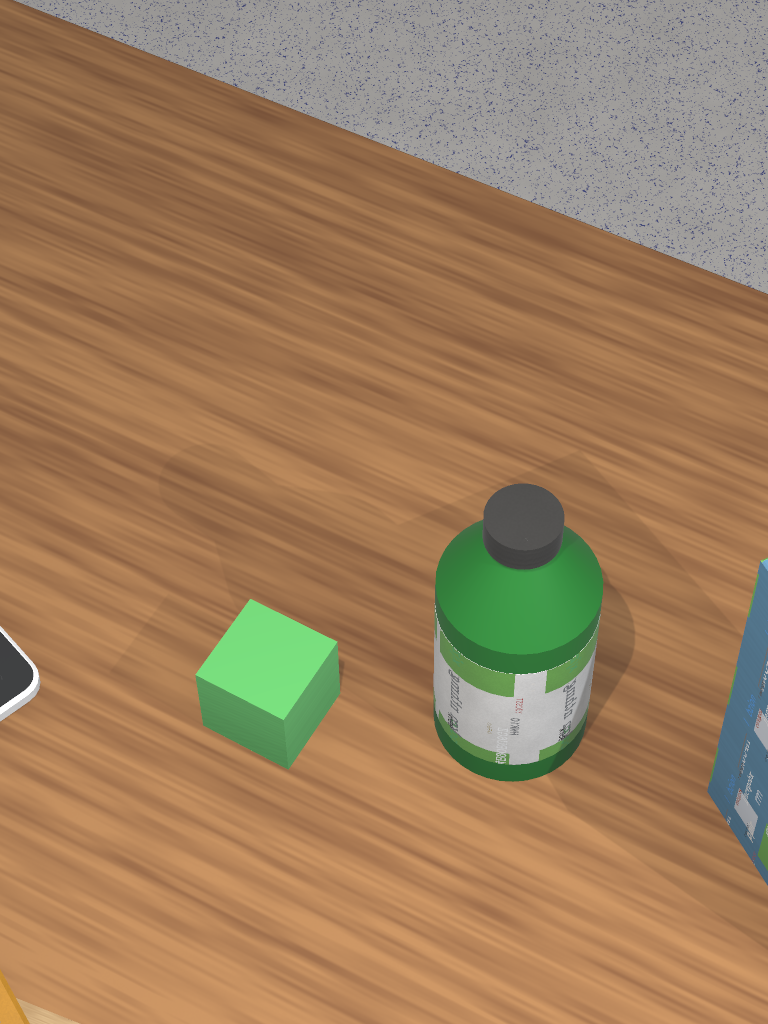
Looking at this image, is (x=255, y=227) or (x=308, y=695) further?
(x=255, y=227)

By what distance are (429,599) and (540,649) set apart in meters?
0.142

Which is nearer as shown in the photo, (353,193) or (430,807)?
(430,807)

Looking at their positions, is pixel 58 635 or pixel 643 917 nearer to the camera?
pixel 643 917

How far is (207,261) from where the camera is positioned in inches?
43.21

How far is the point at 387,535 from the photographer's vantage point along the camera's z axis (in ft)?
3.297

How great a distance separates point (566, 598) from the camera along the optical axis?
0.848 meters

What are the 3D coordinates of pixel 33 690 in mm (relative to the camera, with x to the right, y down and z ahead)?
(-149, 76, 954)

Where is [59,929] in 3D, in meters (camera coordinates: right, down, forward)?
(-0.130, 0.167, 0.899)

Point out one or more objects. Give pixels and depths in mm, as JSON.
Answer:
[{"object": "cube", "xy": [269, 683], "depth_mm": 914}]

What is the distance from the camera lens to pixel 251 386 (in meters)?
1.054

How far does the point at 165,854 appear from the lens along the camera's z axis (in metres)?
0.917

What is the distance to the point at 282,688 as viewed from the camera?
912 mm

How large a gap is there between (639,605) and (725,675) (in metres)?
0.050

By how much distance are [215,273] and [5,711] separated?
0.259m

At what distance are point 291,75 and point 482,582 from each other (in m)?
1.670

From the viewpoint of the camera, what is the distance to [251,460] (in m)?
1.029

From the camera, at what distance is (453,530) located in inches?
39.61
